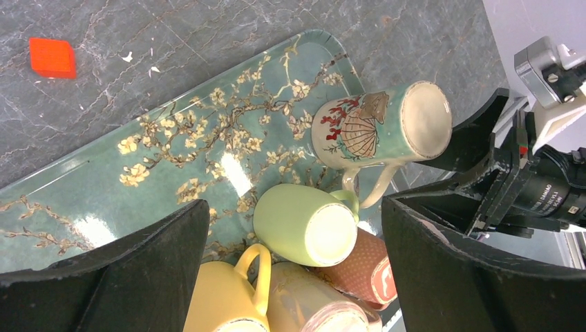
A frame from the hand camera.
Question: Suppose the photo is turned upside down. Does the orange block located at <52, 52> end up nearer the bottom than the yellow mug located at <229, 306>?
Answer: yes

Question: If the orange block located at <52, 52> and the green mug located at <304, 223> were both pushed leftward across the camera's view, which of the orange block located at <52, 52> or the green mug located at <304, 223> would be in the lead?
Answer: the orange block

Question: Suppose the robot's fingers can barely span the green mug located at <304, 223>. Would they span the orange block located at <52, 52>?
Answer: yes

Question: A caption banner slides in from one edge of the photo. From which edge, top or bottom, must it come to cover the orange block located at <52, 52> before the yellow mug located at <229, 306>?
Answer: top

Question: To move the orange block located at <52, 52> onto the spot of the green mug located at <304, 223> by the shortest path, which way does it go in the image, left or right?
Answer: right

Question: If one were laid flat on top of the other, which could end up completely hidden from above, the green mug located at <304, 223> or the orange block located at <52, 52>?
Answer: the orange block

